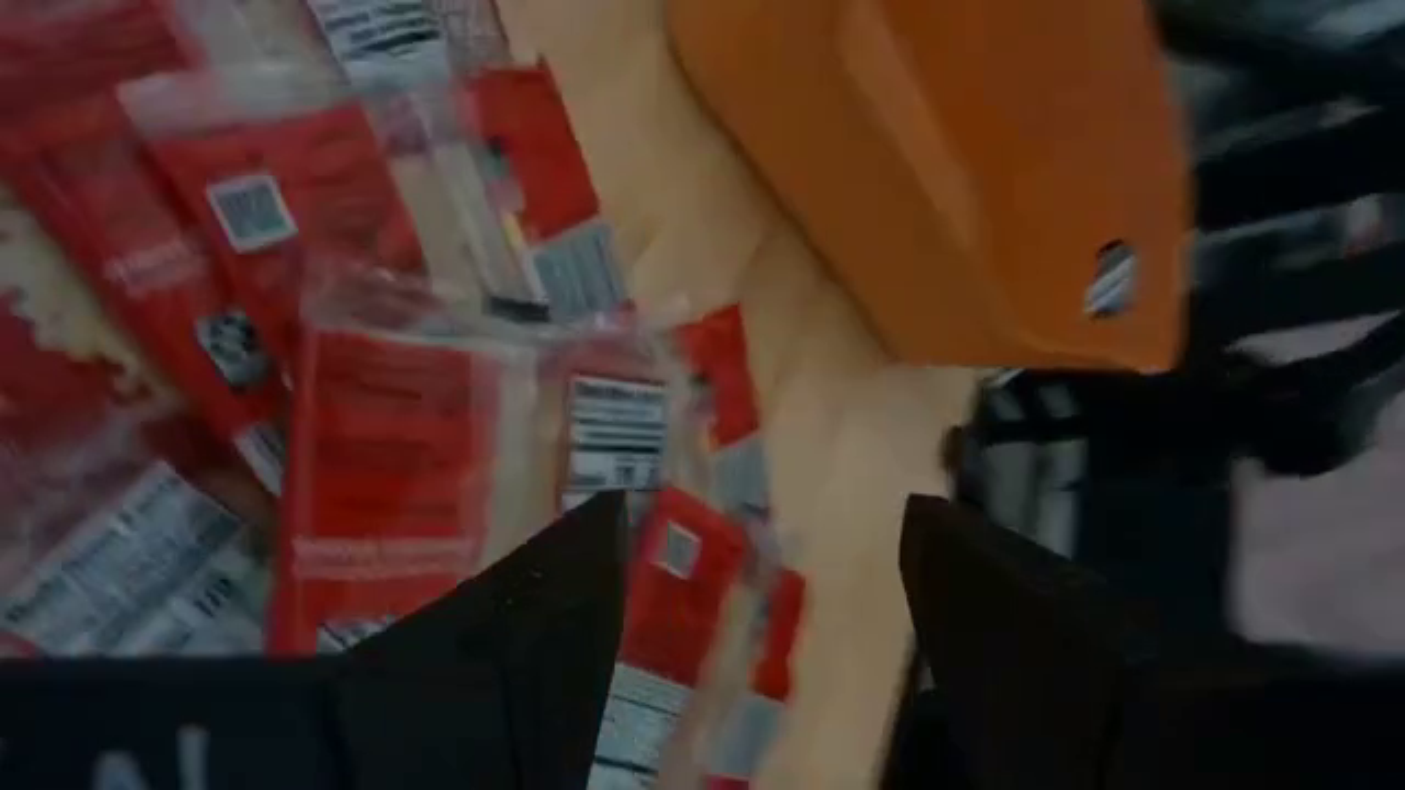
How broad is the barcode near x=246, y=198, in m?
0.013 m
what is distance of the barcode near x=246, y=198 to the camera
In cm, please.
15.1 cm
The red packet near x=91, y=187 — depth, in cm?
14.1 cm
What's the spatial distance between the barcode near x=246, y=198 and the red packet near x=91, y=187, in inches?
1.1 in
